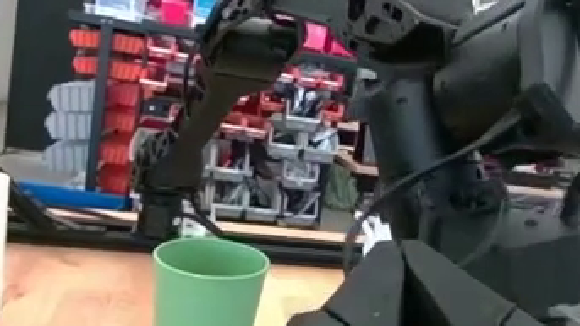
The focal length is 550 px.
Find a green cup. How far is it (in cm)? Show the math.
Pixel: (193, 298)
Endpoints: (154, 305), (257, 305)
Apparent size = 257 - 154 = 103 px
Actual size ≈ 7.3 cm
Distance from the camera = focal length · actual size / apparent size = 550 · 7.3 / 103 = 39.0 cm
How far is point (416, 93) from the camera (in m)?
0.294
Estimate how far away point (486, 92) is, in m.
0.260
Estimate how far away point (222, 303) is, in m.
0.384
